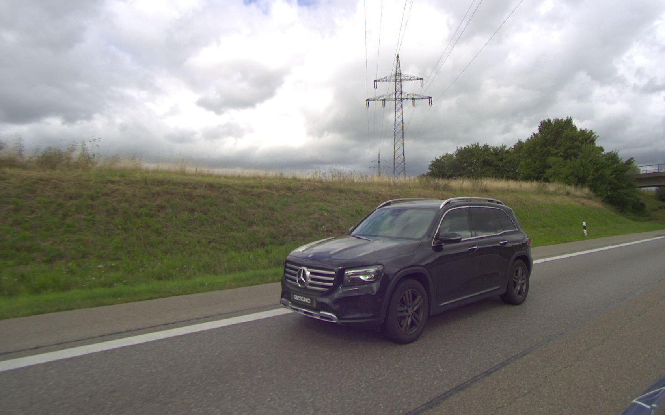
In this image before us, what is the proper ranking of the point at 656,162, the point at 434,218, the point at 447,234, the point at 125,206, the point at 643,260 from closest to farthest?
the point at 447,234
the point at 434,218
the point at 125,206
the point at 643,260
the point at 656,162

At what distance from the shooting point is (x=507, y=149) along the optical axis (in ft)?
216

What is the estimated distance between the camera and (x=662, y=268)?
992 centimetres

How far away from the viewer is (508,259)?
5963 mm

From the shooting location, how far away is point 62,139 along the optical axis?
11.6 m

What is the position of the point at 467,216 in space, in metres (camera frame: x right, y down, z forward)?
(2.08, 0.13, 6.05)

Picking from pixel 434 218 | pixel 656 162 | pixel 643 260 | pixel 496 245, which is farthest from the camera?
pixel 656 162

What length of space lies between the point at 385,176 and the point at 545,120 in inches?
1758

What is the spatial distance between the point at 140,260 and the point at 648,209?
74.4m

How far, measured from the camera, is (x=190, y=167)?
46.3 ft

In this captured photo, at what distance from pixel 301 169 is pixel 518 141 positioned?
170 ft

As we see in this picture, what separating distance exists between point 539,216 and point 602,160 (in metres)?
25.6

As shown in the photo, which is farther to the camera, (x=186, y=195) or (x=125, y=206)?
(x=186, y=195)

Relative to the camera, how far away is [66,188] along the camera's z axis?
32.9 feet

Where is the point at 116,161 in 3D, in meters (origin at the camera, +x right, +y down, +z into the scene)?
(-6.78, -1.40, 12.28)

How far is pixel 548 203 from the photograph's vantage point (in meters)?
29.9

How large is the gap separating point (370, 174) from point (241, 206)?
8.90 m

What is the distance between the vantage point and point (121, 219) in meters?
10.1

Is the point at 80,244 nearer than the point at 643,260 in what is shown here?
Yes

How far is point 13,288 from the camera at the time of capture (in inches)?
280

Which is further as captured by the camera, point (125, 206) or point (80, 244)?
point (125, 206)

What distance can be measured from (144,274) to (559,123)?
5738cm

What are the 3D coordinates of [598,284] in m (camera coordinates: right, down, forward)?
(5.30, 1.48, 7.82)
